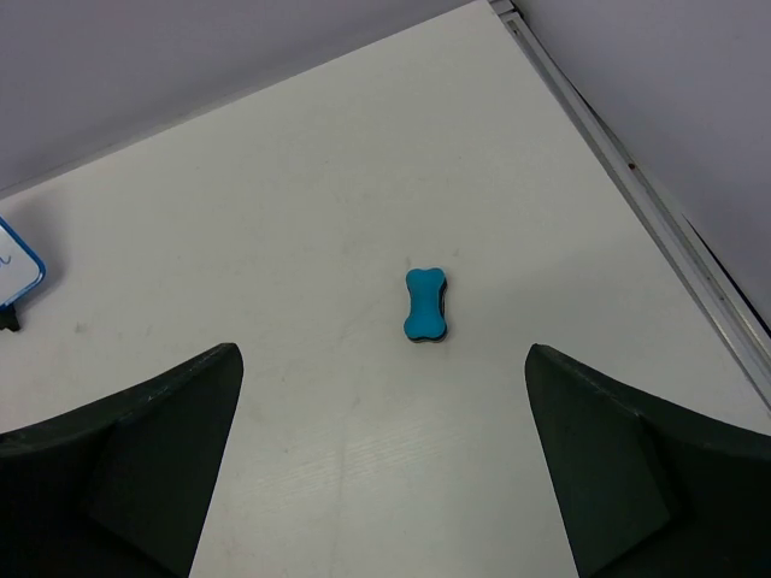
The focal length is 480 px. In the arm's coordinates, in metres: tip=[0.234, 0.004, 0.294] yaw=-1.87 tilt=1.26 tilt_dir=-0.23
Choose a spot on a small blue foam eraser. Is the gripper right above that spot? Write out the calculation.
Small blue foam eraser: pixel (427, 283)
Spot straight below the gripper: (454, 431)
Gap right in the image ≈ -0.018 m
Gap up in the image ≈ 0.137 m
Image right, in the arm's axes = (cos(yaw), sin(yaw)) = (cos(-1.87), sin(-1.87)) = (-0.295, -0.956)
Image up, in the arm's axes = (-sin(yaw), cos(yaw)) = (0.956, -0.295)
Move = gap right × image right + gap up × image up = -0.018 × (-0.295, -0.956) + 0.137 × (0.956, -0.295) = (0.136, -0.023) m
New position = tip + move = (0.234, 0.004) + (0.136, -0.023) = (0.370, -0.019) m
Distance to move = √(0.136² + (-0.023)²) = 0.138 m
Lined up (within 0.02 m)? 0.138 ≥ 0.02, so no
